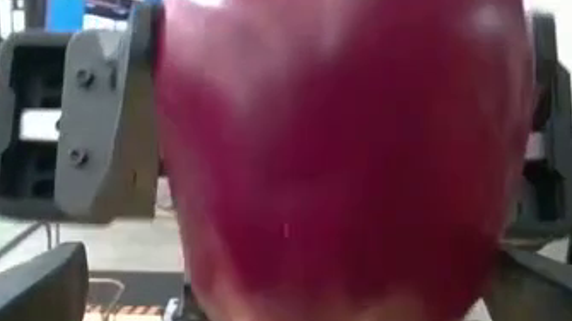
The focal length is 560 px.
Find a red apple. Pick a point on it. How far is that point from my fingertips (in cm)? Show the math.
Where the fingertips would meet: pixel (288, 278), depth ≈ 11.0 cm
Red apple: pixel (344, 65), depth ≈ 7.8 cm
Forward = object depth − fingertip depth = 7.8 − 11.0 = -3.2 cm
Right of the fingertips ≈ 0.5 cm
Down from the fingertips ≈ -3.5 cm
Distance = √(forward² + right² + down²) = √((-3.2)² + 0.5² + (-3.5)²) = 4.8 cm
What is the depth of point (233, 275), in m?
0.093
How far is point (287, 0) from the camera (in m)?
0.081
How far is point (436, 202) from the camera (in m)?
0.084
